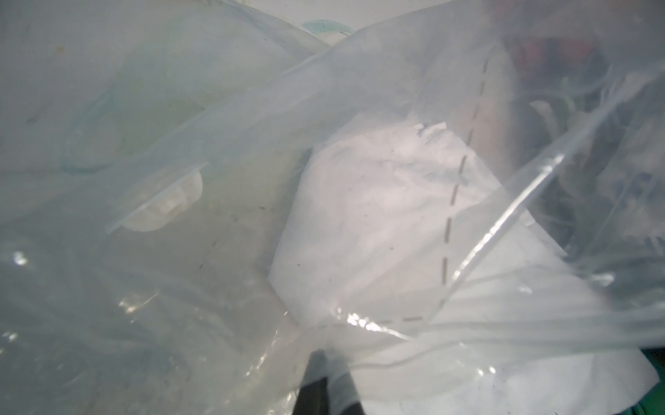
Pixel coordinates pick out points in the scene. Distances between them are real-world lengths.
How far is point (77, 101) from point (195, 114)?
3.25 inches

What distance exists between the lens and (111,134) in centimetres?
17.3

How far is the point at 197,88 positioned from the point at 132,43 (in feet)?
0.209

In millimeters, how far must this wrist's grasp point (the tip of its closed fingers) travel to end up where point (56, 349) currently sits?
171

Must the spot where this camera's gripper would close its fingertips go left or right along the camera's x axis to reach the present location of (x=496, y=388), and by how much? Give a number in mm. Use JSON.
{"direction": "right", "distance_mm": 126}

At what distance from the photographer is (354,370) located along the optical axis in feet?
0.564

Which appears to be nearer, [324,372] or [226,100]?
[324,372]

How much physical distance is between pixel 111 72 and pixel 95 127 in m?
0.046

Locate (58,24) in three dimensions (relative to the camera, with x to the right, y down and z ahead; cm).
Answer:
(-21.3, -14.3, 18.5)

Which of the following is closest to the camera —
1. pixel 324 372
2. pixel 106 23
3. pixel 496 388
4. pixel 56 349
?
pixel 324 372

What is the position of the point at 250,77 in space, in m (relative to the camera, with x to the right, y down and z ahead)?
(-0.066, -0.112, 0.203)

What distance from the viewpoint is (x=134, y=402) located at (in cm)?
14.4

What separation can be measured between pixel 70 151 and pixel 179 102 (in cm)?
8.0

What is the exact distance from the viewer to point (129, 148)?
0.173 m

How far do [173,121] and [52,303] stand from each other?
0.136 meters

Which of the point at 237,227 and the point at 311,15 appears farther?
the point at 311,15

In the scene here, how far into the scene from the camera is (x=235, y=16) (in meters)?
0.215

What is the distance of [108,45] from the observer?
0.618 feet

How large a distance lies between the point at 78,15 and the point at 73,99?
7.4cm

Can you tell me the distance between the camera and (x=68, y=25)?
0.611 feet

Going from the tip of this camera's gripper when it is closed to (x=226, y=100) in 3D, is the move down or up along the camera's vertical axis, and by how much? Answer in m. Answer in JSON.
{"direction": "up", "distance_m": 0.140}

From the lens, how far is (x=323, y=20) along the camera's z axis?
233 mm

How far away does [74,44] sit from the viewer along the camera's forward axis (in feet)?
0.603

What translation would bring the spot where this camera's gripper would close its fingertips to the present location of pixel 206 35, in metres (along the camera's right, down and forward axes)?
(-0.106, -0.199, 0.110)

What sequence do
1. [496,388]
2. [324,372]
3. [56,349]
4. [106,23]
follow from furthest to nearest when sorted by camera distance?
[106,23] > [496,388] > [56,349] > [324,372]

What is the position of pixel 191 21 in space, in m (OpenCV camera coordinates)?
(-0.119, -0.161, 0.206)
